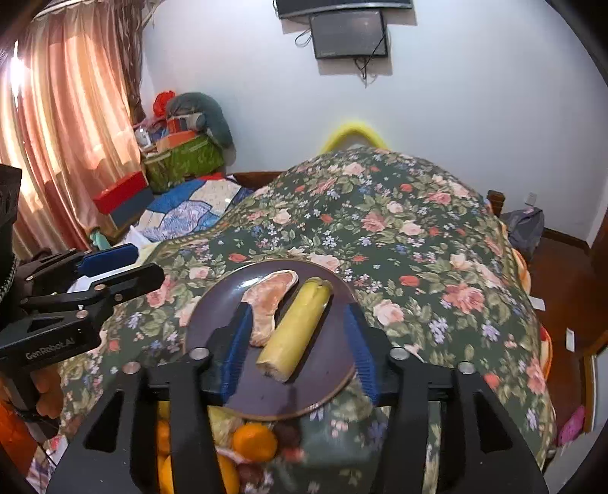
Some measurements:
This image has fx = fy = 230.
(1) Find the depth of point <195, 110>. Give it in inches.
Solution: ~50.5 inches
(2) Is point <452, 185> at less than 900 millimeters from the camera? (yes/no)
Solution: yes
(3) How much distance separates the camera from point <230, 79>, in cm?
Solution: ~122.8 centimeters
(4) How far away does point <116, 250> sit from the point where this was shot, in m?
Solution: ~0.153 meters
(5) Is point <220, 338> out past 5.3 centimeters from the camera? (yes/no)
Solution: yes
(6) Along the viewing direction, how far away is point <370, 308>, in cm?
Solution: ~24.3 centimeters
